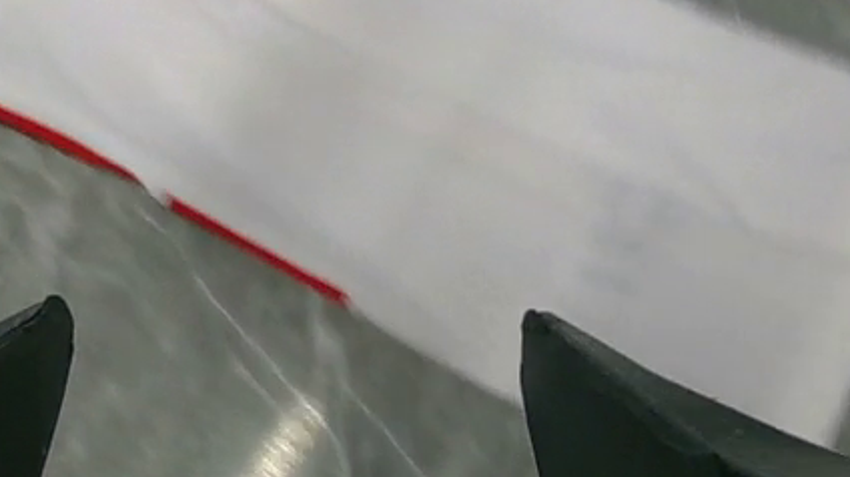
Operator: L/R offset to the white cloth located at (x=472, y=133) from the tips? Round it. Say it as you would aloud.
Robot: Right: eight centimetres
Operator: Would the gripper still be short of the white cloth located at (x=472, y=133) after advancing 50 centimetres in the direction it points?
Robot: No
